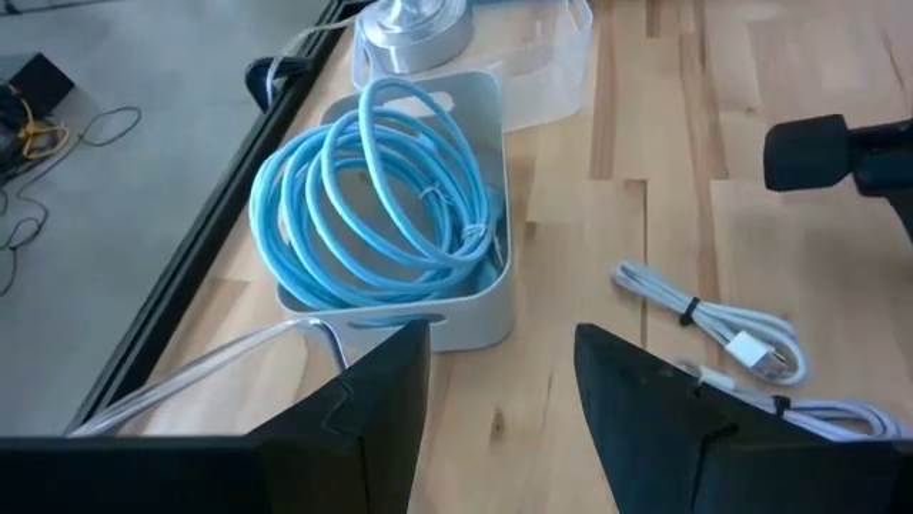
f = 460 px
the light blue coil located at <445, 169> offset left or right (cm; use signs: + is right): -2
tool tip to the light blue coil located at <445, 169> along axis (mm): 234
